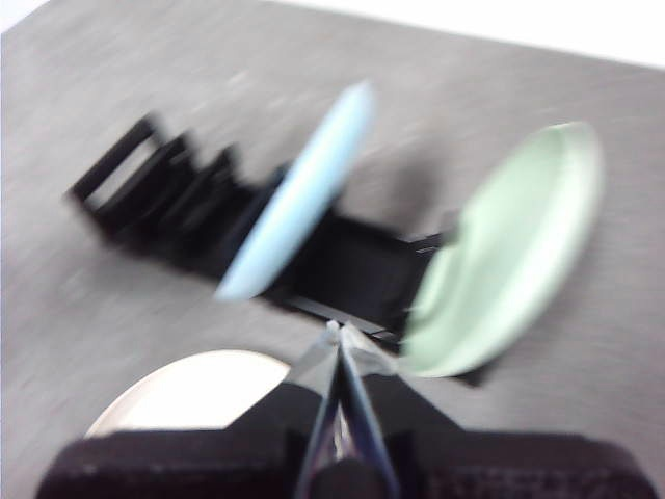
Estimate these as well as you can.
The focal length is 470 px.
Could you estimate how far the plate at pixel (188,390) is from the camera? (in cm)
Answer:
I'd estimate 39.4 centimeters.
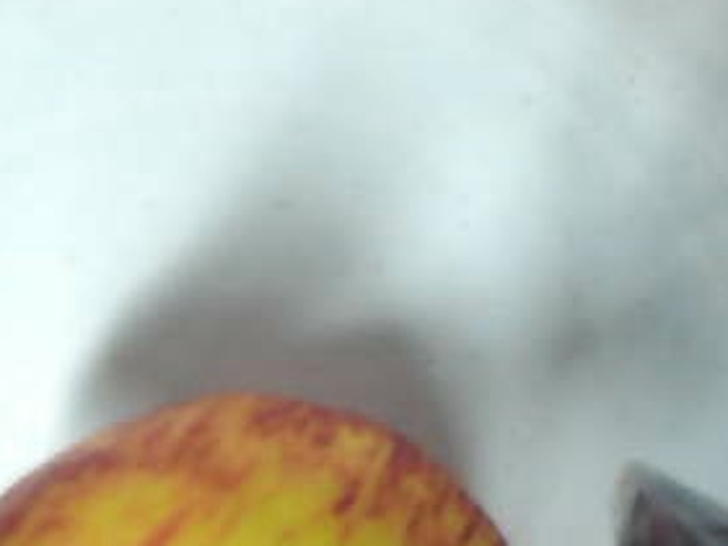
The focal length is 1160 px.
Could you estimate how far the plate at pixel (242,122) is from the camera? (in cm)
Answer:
I'd estimate 15.8 centimeters.
